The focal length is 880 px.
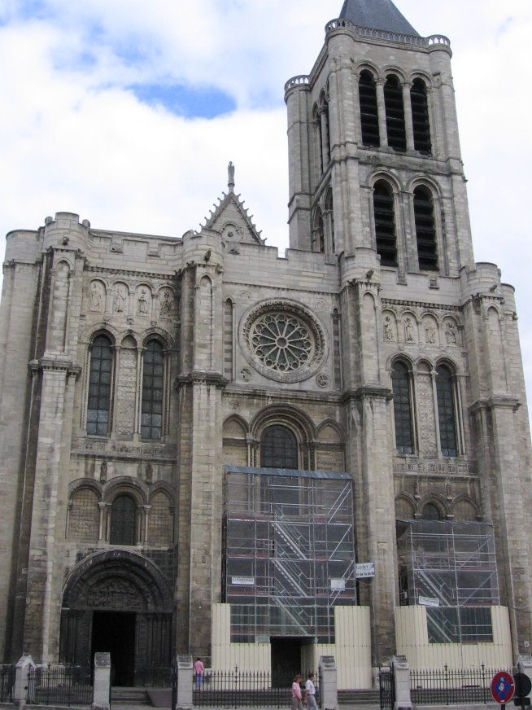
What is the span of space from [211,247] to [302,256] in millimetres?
4673

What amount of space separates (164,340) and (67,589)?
1007 centimetres

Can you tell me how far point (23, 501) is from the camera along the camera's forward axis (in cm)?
2987

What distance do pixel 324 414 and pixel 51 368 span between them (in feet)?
35.8

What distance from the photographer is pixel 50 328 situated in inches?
1255

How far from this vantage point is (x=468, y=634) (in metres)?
31.9

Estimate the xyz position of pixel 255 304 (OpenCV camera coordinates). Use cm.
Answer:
(-42, -209, 3610)

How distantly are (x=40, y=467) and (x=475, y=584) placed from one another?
16.3m

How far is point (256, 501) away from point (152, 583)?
15.2 ft

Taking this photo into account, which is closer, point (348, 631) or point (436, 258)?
point (348, 631)

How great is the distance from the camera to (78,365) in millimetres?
31948

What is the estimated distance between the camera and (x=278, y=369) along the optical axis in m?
35.8

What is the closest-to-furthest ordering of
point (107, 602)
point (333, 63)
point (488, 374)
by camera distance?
point (107, 602) < point (488, 374) < point (333, 63)

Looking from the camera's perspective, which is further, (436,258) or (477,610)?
(436,258)

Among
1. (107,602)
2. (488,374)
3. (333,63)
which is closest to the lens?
(107,602)

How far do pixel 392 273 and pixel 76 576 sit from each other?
60.0ft

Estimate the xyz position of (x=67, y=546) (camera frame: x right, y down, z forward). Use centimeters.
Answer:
(-691, 665, 3055)

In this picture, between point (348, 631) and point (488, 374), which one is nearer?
point (348, 631)

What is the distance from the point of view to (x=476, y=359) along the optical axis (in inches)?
1462

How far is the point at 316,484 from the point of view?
33163 mm

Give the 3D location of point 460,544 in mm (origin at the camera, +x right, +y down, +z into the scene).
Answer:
(7327, 7113, 33301)

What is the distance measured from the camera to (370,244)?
131 ft

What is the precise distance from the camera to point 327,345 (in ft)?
119
